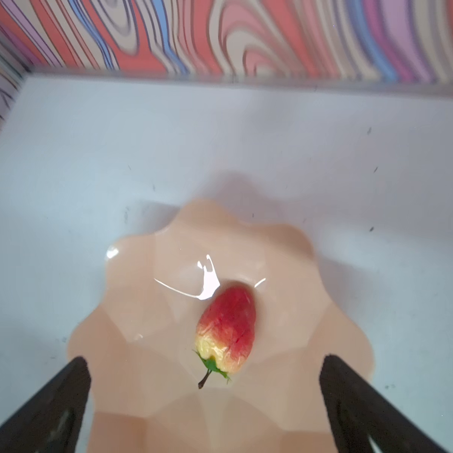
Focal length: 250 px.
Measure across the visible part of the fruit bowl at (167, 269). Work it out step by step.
Real size ≈ 25.8 cm
Edges: (77, 326), (356, 326)
Size in the image = 356 − 77 = 279 px
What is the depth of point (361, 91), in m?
0.32
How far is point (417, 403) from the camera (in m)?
0.22
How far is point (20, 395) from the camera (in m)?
0.31
